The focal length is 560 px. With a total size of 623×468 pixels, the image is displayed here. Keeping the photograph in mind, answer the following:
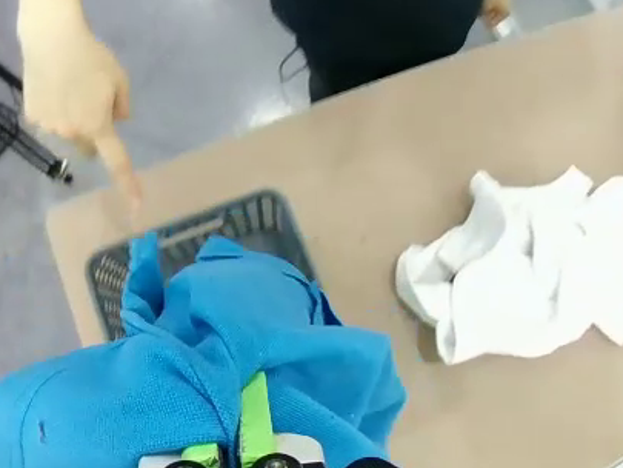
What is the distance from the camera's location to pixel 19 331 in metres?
1.493

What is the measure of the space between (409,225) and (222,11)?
53.69 inches

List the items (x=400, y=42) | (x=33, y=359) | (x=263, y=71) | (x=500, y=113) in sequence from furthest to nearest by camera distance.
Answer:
(x=263, y=71), (x=33, y=359), (x=400, y=42), (x=500, y=113)

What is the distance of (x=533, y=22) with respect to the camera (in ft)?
5.773

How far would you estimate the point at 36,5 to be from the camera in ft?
1.232

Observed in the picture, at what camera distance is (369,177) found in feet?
2.296

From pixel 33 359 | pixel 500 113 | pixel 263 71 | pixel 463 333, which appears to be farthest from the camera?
pixel 263 71

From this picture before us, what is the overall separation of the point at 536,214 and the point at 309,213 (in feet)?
0.908

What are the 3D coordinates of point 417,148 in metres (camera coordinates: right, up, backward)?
(0.139, 0.110, -0.710)

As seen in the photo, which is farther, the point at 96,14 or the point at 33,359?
the point at 96,14

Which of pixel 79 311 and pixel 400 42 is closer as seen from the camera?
pixel 79 311

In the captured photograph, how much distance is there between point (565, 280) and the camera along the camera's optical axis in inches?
23.82

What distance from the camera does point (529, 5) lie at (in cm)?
177.5

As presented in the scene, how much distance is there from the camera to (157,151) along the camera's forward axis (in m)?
1.637

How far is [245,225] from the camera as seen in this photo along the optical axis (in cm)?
63.7

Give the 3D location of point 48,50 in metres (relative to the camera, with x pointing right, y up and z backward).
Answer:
(-0.199, 0.144, -0.379)

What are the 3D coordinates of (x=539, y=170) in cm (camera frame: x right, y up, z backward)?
(30.9, 8.5, -70.8)

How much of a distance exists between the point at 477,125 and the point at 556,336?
0.957 ft

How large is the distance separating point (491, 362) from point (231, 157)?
0.416 metres

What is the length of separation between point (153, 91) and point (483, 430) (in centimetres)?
144.3

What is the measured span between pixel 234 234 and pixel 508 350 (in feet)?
1.164

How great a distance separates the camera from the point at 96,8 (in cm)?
175.9

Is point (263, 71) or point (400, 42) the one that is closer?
point (400, 42)
